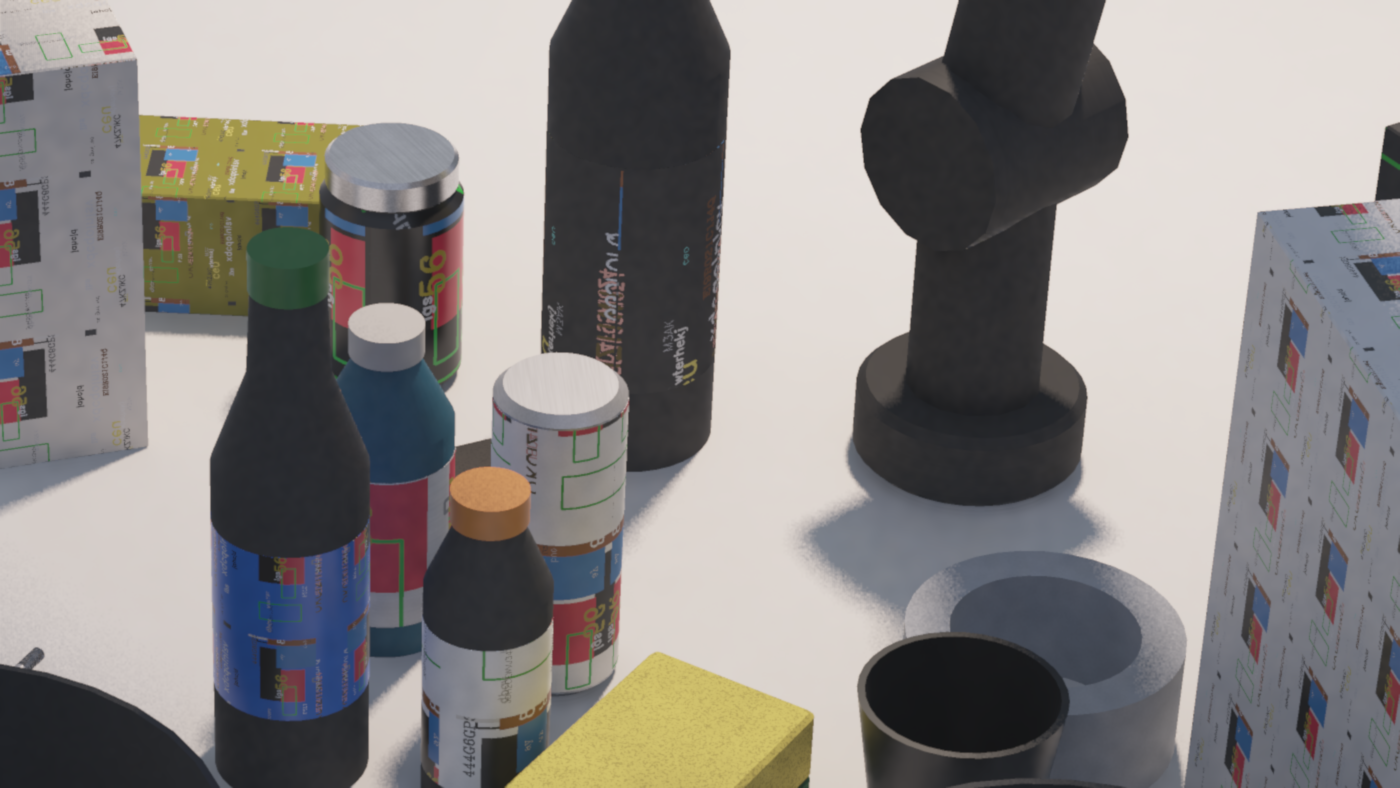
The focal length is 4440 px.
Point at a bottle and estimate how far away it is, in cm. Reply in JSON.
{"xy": [290, 541], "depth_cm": 164.3}
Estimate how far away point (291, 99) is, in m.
2.182
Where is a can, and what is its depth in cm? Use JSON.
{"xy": [571, 498], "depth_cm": 171.9}
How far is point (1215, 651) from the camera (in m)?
1.606
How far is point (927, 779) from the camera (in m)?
1.625
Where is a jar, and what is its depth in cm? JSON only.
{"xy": [395, 234], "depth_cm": 190.3}
